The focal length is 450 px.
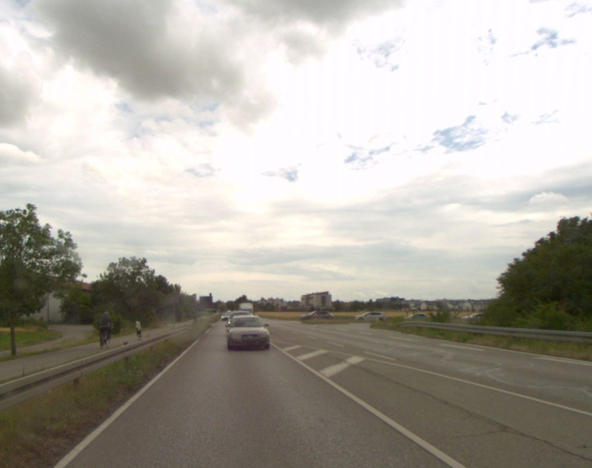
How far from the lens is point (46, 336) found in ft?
122

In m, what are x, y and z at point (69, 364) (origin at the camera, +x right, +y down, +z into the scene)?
(-7.99, 4.47, 14.16)

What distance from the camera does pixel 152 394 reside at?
27.5 ft

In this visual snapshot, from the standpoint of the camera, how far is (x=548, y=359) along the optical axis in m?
14.2

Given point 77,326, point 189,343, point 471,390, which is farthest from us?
point 77,326

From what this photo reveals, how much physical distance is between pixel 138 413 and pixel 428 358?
10.6 m

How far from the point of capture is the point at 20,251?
18.4m

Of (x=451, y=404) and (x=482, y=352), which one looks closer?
(x=451, y=404)

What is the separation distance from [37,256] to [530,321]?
70.2ft

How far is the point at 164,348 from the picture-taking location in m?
16.2

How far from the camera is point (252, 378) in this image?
10.6 metres

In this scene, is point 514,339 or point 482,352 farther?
point 514,339

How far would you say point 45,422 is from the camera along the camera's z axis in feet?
17.3

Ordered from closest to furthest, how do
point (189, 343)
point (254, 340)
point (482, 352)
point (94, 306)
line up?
point (482, 352), point (254, 340), point (189, 343), point (94, 306)

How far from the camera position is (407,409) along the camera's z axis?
728 cm

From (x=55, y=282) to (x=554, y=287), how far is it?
25.7m

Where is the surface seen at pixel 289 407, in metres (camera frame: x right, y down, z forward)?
(-0.15, 2.97, 7.40)

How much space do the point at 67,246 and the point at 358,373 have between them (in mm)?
14571

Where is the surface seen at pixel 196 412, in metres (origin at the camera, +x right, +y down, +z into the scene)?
(-1.68, 2.96, 6.96)

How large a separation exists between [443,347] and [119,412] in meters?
15.2

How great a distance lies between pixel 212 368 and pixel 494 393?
7335 mm

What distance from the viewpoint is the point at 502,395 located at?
8.52 metres

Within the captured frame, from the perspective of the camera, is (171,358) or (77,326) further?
(77,326)
